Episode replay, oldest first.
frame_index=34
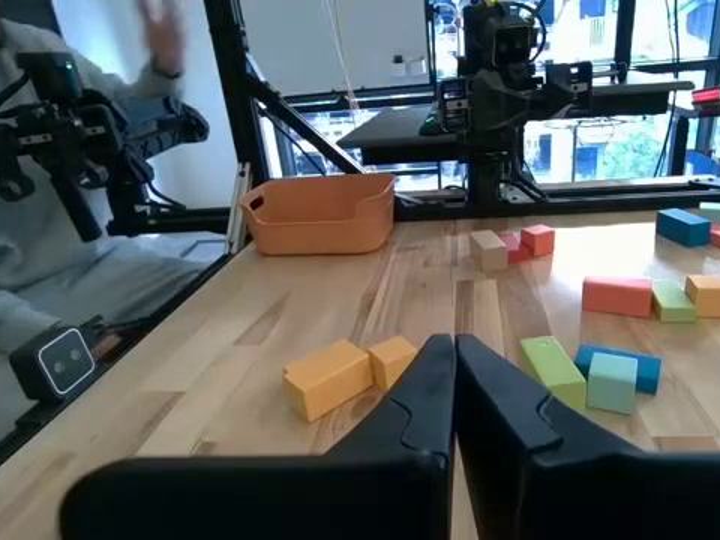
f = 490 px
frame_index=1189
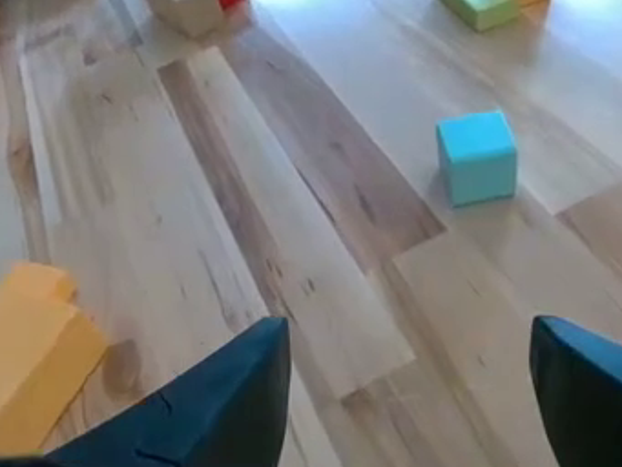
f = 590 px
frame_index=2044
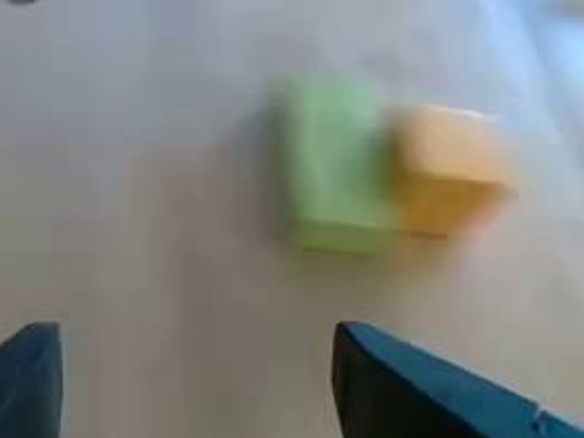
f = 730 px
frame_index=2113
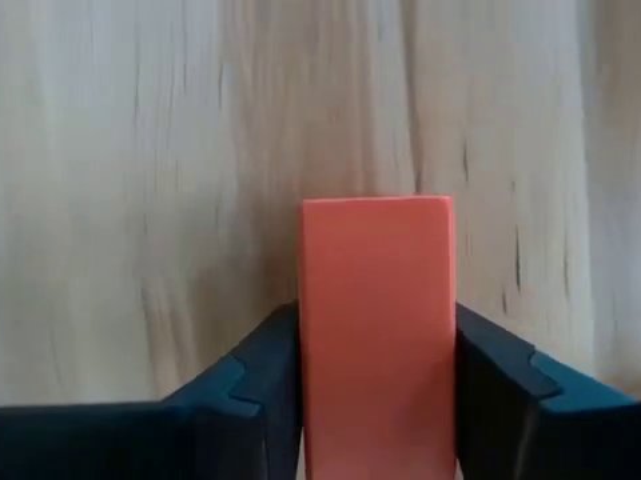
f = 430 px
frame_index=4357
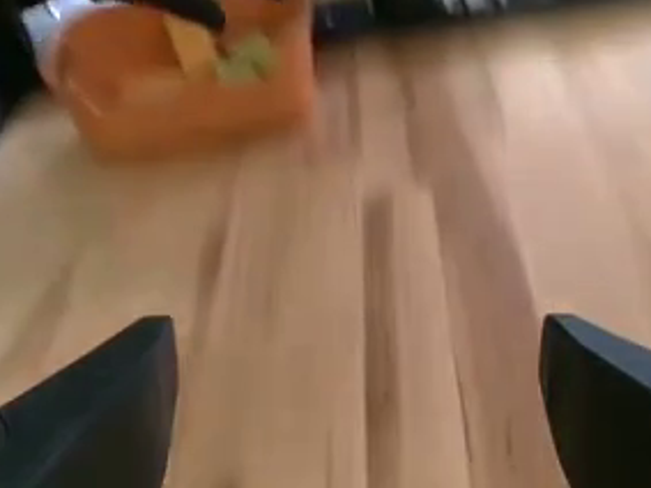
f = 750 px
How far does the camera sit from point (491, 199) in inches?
I'd say 18.2 inches.
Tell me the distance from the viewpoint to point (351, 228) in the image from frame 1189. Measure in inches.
It's 10.9 inches away.
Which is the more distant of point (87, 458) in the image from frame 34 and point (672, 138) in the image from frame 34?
I think point (672, 138) in the image from frame 34.
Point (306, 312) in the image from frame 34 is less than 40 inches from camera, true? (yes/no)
Yes
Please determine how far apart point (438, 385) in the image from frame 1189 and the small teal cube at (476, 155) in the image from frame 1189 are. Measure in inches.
About 3.9 inches.
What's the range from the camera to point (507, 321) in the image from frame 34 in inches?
The camera is 17.7 inches from point (507, 321) in the image from frame 34.
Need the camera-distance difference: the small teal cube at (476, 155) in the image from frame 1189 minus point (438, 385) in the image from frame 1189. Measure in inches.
Roughly 1.3 inches.
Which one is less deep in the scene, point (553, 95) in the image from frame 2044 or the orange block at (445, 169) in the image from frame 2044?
The orange block at (445, 169) in the image from frame 2044 is closer to the camera.
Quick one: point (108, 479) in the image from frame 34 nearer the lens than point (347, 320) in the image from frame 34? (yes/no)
Yes
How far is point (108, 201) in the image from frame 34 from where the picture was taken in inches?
It's roughly 34.2 inches from the lens.
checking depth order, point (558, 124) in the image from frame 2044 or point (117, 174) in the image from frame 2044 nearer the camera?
I'd say point (117, 174) in the image from frame 2044.
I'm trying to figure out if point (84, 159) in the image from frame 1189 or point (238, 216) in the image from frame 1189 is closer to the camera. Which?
The nearer one is point (238, 216) in the image from frame 1189.
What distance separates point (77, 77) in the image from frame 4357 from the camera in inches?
That's 24.0 inches.
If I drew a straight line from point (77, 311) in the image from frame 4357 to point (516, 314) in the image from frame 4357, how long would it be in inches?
Estimated: 9.9 inches.
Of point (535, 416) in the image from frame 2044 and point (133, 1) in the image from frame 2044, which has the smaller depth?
Point (535, 416) in the image from frame 2044, I think.
